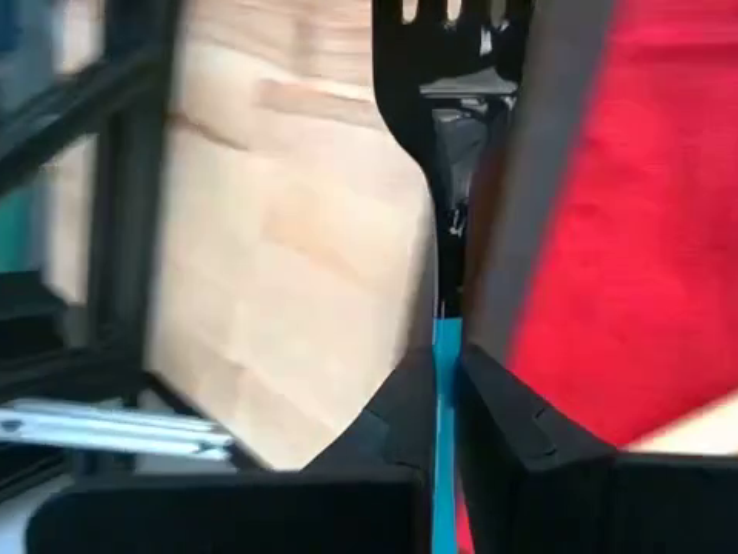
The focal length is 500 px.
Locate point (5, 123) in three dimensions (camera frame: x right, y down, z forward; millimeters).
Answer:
(-207, -87, 292)

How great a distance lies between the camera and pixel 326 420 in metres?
0.282

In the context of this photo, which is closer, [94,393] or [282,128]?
[282,128]

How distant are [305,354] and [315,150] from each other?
4.50 inches

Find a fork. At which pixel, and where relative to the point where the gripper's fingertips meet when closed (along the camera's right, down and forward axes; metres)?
(448,93), offset (-0.002, -0.051, -0.020)

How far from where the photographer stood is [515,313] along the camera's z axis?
197 mm

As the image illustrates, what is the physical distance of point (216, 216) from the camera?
1.083 feet

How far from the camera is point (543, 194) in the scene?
0.606 ft

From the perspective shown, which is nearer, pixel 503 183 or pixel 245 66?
pixel 503 183

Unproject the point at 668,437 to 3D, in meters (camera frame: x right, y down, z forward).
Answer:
(0.099, 0.053, 0.159)

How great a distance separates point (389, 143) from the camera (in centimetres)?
23.7

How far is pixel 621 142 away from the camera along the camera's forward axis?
0.160 m

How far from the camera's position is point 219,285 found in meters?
0.335

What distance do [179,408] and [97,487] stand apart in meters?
0.364

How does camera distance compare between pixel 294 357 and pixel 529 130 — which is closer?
pixel 529 130

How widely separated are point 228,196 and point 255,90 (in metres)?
0.068

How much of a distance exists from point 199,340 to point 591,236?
10.86 inches

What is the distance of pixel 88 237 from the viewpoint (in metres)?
0.410
